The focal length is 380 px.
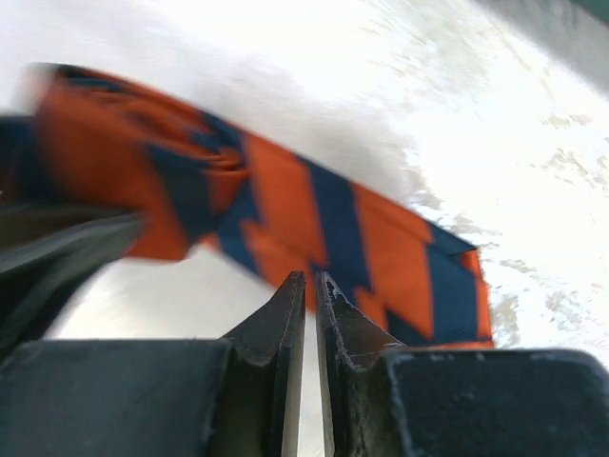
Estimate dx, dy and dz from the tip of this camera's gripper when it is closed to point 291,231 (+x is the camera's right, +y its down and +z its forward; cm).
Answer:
(-0.8, -1.9, 2.0)

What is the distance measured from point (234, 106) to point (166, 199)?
64mm

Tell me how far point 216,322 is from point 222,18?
0.15 m

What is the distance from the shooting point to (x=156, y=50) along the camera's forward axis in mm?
176

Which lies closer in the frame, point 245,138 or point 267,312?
point 267,312

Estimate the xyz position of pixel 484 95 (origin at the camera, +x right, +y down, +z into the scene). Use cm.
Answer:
(7.0, -5.6, 15.1)

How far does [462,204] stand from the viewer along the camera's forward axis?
0.16m

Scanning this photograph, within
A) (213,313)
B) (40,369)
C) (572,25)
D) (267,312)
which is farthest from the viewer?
(213,313)

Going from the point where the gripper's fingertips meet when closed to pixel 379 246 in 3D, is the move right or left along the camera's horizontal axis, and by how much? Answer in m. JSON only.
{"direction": "right", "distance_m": 0.031}

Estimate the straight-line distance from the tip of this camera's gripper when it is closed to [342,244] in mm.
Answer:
26

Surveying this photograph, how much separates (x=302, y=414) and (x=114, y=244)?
0.13 metres

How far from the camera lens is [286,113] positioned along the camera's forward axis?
16.9cm

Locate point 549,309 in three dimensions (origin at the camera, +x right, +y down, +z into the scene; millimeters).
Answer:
(104, 33, 162)

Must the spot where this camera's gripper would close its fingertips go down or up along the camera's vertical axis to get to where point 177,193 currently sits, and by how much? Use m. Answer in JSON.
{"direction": "up", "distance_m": 0.032}

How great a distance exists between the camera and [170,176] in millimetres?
129

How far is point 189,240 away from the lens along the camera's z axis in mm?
156

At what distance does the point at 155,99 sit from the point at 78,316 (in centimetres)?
14.2

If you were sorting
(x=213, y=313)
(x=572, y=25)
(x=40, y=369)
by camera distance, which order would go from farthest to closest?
(x=213, y=313) > (x=572, y=25) > (x=40, y=369)

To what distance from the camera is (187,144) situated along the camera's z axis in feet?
0.47

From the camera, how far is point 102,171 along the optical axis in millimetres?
115

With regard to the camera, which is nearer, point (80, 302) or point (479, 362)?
point (479, 362)

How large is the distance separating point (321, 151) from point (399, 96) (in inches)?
1.60

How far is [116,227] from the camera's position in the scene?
11.7 cm

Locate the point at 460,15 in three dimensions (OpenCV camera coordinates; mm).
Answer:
(59, -87, 148)

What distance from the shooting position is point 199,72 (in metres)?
0.17

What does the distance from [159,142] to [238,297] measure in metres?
0.09

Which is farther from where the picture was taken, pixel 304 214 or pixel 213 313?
pixel 213 313
